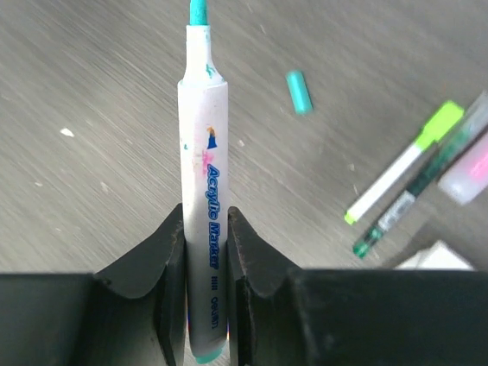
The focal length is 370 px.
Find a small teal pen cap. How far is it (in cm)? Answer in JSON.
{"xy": [294, 77], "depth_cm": 27.9}
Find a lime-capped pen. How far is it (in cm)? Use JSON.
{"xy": [445, 118], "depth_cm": 25.0}
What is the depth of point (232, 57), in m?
0.302
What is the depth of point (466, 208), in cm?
26.0
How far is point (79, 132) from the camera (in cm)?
35.2
